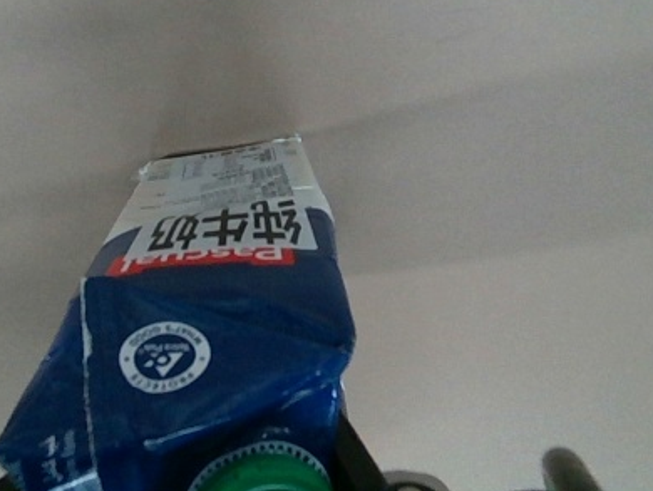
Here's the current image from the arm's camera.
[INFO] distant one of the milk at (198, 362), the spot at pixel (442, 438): The spot at pixel (442, 438)
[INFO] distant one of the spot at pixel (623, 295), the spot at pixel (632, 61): The spot at pixel (623, 295)
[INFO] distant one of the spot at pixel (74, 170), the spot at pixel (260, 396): The spot at pixel (74, 170)
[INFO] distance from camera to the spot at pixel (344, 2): 261 mm
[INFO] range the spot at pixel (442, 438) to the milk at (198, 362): 276 mm
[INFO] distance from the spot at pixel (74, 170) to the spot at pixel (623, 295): 272 mm
